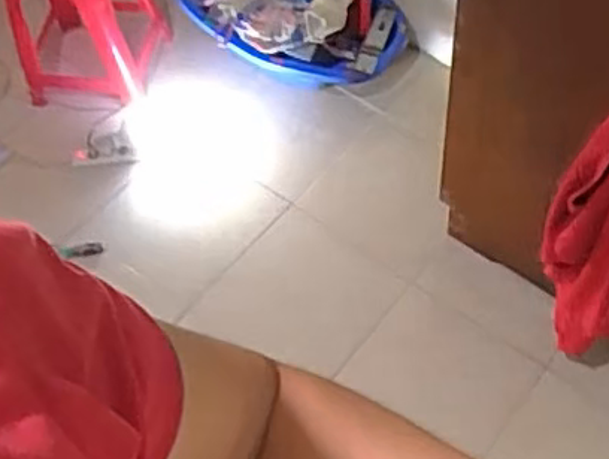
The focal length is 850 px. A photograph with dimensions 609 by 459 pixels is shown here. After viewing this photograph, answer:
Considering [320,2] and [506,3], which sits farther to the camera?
[320,2]

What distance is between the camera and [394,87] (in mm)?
2363

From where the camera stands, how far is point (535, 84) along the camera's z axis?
5.444 ft

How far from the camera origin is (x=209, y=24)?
2.674m

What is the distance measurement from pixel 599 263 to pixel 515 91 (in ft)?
1.465

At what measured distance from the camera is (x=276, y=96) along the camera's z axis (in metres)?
2.659

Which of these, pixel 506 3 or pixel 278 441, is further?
pixel 506 3

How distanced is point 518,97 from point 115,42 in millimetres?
1531

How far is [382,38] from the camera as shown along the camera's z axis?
2.322 meters

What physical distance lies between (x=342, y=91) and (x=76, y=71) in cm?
89.4

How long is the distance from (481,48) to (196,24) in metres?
1.319

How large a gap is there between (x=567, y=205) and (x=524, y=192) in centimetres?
42.7

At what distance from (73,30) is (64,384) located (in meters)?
2.680

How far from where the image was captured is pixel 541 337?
201.3 centimetres

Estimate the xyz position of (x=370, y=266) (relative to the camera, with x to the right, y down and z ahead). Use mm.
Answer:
(176, 98, 2225)

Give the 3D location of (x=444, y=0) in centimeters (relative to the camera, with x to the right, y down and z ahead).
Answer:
(40.1, -65.3, 242.7)

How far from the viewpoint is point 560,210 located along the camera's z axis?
1541mm

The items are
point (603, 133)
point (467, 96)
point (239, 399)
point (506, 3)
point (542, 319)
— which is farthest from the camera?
point (542, 319)

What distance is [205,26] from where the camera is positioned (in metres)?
2.704

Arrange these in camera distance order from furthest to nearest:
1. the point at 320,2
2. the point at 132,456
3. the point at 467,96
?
the point at 320,2 > the point at 467,96 > the point at 132,456

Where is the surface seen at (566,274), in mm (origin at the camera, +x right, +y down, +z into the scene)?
(505, 86, 1598)

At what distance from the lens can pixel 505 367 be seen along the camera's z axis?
203.8cm
